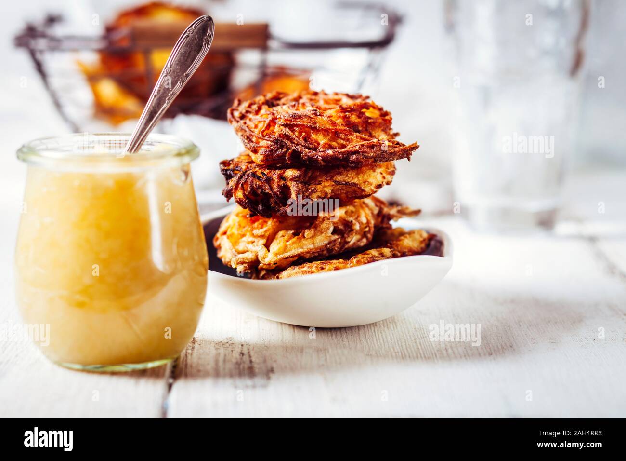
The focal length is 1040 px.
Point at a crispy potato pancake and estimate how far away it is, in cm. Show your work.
Position in the image: (299, 235)
Endpoints: (216, 248), (417, 214)
Span in pixels = √((417 − 216)² + (248 − 214)²) = 204 px
Real span ≈ 8.7 cm
Depth = focal length × real span ÷ span in pixels = 1040 × 8.7 ÷ 204 = 44.4 cm
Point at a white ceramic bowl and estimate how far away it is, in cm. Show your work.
Position in the image: (332, 287)
Endpoints: (210, 289), (442, 277)
Span in pixels = √((442 − 210)² + (289 − 277)²) = 232 px
Real span ≈ 9.6 cm
Depth = focal length × real span ÷ span in pixels = 1040 × 9.6 ÷ 232 = 43.0 cm
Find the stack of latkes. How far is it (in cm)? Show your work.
Position in the image: (310, 183)
Endpoints: (252, 275), (369, 98)
Span in pixels = √((369 − 252)² + (275 − 98)²) = 212 px
Real span ≈ 8.9 cm
Depth = focal length × real span ÷ span in pixels = 1040 × 8.9 ÷ 212 = 43.7 cm
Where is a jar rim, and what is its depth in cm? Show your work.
Position in the image: (107, 150)
Endpoints: (18, 150), (198, 150)
Span in pixels = 198 − 18 = 180 px
Real span ≈ 7.1 cm
Depth = focal length × real span ÷ span in pixels = 1040 × 7.1 ÷ 180 = 41.0 cm
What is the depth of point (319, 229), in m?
0.439
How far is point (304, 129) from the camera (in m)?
0.433
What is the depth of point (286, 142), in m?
0.428
